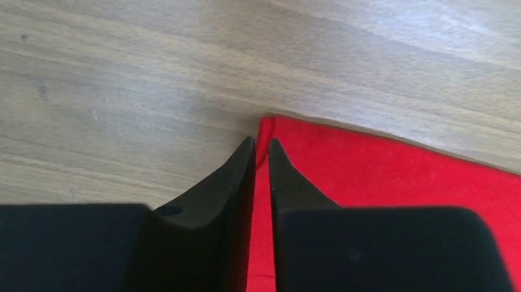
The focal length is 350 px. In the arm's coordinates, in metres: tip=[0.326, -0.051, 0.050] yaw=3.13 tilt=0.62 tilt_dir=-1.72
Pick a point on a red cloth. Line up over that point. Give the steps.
Red cloth: at (360, 169)
Going straight down, the gripper lands at: (256, 121)
Error right in the picture ~ 0.057 m
Error up in the picture ~ -0.030 m
Picture right, in the arm's axes = (cos(yaw), sin(yaw)) = (cos(3.13), sin(3.13)) = (-1.000, 0.012)
Picture up, in the arm's axes = (-sin(yaw), cos(yaw)) = (-0.012, -1.000)
Move = error right * picture right + error up * picture up = 0.057 * (-1.000, 0.012) + (-0.030) * (-0.012, -1.000) = (-0.057, 0.031) m
New position = tip + move = (0.326, -0.051) + (-0.057, 0.031) = (0.269, -0.020) m
Length of the move = sqrt((-0.057)**2 + 0.031**2) = 0.065 m
Lined up already (within 0.02 m)? 0.065 >= 0.02, so no
